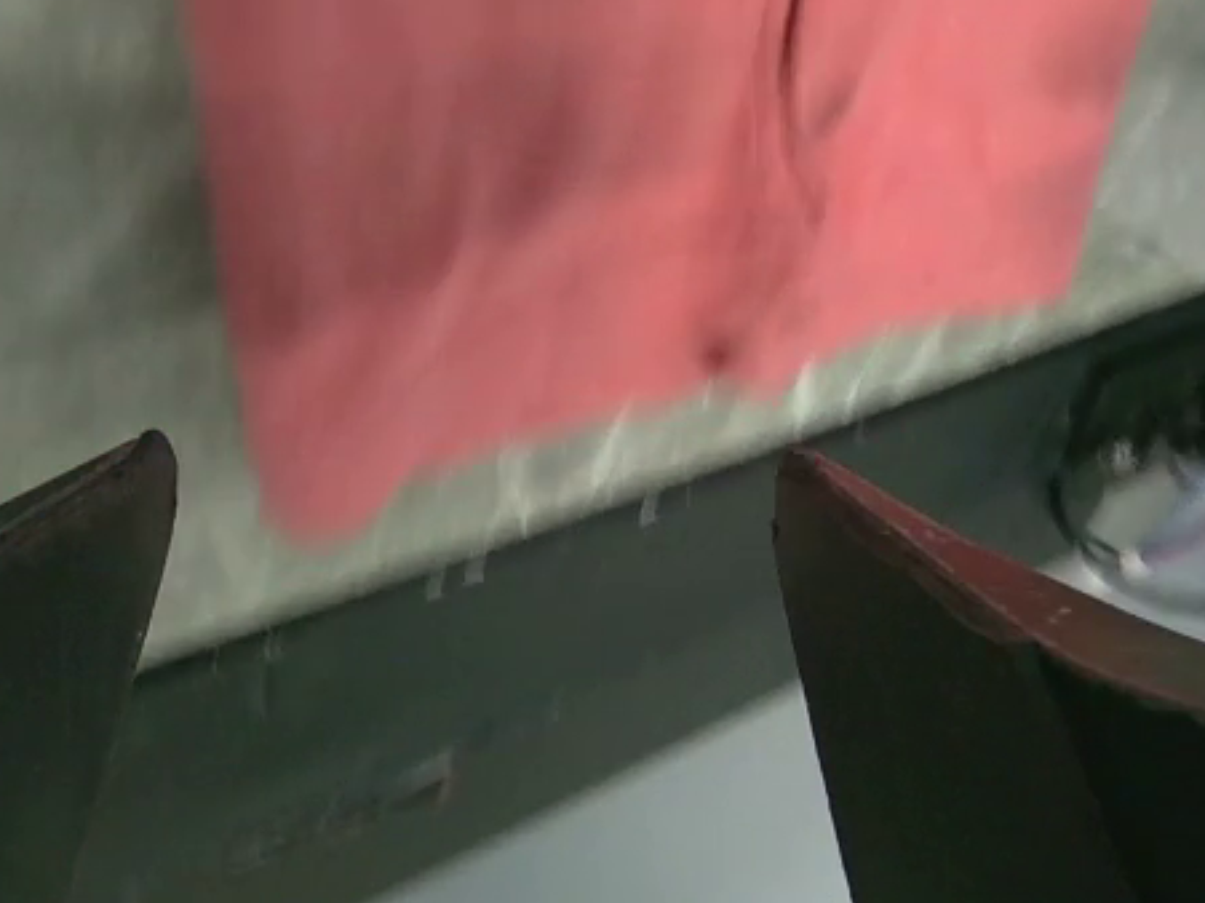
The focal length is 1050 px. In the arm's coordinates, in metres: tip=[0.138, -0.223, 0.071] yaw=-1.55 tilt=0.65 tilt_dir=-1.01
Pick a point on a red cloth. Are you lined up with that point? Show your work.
Red cloth: at (661, 44)
Going straight down, the gripper lands at: (315, 304)
Offset right in the image ≈ 0.079 m
Offset up in the image ≈ 0.033 m
Image right, in the arm's axes = (cos(yaw), sin(yaw)) = (cos(-1.55), sin(-1.55)) = (0.021, -1.000)
Image up, in the arm's axes = (-sin(yaw), cos(yaw)) = (1.000, 0.021)
Move = offset right * image right + offset up * image up = 0.079 * (0.021, -1.000) + 0.033 * (1.000, 0.021) = (0.035, -0.078) m
New position = tip + move = (0.138, -0.223) + (0.035, -0.078) = (0.173, -0.301) m
Length of the move = sqrt(0.035^2 + (-0.078)^2) = 0.085 m
Lined up (within 0.02 m)? 0.085 >= 0.02, so no
